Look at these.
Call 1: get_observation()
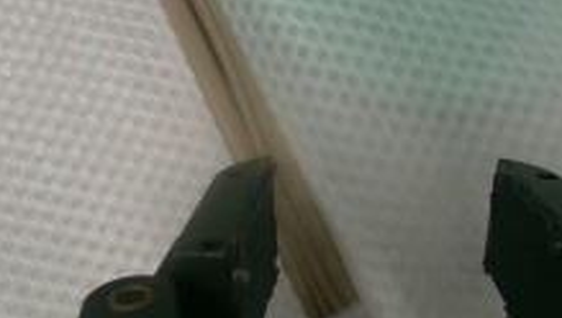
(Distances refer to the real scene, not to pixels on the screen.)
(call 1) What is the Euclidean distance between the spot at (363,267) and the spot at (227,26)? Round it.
0.07m
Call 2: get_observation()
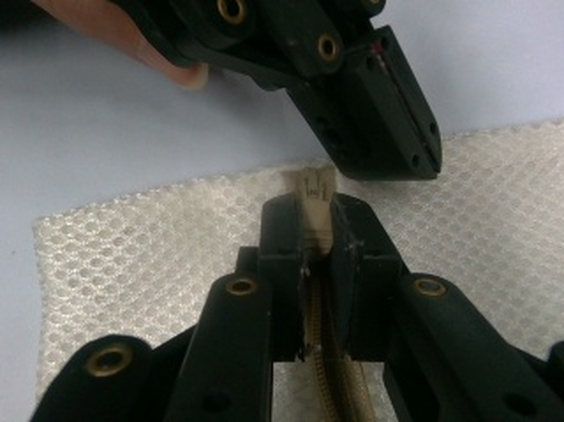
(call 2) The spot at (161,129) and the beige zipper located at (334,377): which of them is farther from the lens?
the spot at (161,129)
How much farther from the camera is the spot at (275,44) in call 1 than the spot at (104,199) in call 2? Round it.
0.02m
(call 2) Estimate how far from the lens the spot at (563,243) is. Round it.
0.11m
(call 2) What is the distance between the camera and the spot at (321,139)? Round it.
0.09m
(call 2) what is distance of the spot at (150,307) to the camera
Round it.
0.11m
